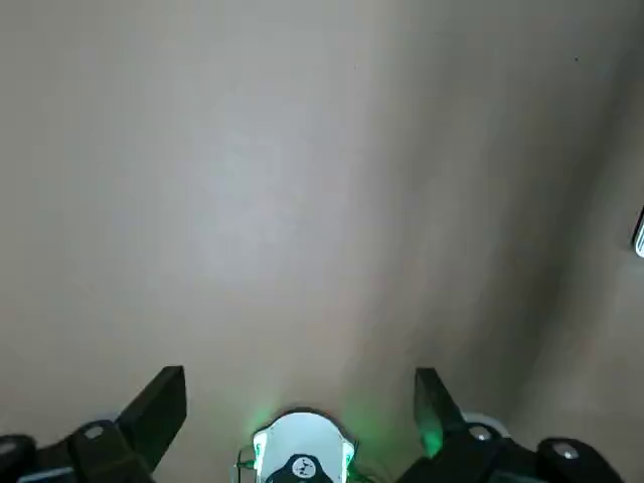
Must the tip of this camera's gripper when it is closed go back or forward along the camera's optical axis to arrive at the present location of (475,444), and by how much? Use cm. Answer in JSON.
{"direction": "back", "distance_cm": 6.4}

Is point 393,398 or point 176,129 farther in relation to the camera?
point 393,398

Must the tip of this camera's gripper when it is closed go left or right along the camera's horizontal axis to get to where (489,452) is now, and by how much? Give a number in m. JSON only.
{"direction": "right", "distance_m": 0.046}

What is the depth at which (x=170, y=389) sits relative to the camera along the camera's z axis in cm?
12.7

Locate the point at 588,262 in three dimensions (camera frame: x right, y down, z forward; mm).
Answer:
(421, 24, 617)

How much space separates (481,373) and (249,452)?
18.03 inches

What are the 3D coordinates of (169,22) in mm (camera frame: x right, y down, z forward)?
(-209, -304, 523)

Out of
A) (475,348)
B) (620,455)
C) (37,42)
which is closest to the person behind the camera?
(37,42)

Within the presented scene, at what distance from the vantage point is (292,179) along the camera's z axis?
0.585 m

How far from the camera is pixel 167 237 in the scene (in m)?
0.617

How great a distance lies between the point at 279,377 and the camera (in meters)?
0.692

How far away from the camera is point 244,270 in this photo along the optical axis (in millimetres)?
631

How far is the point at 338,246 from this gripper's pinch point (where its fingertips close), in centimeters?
46.4

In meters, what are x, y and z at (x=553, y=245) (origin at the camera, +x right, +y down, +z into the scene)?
(0.362, -0.003, 0.609)

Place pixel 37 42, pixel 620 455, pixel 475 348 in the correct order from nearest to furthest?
pixel 37 42, pixel 475 348, pixel 620 455

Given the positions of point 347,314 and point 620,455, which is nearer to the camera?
point 347,314

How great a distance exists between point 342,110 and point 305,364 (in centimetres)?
42.5

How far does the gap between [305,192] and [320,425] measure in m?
0.423

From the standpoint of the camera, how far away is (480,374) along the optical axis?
26.88 inches

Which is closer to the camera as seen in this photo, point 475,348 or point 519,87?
point 519,87

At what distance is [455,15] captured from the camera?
1.689 feet

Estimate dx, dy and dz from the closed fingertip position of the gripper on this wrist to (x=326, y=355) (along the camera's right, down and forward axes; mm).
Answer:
(13, 137, 520)

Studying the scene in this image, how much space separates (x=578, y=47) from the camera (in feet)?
1.720

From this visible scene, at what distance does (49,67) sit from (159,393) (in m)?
0.616

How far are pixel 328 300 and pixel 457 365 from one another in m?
0.257

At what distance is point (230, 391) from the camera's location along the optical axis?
70.3 centimetres

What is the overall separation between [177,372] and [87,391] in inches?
28.22
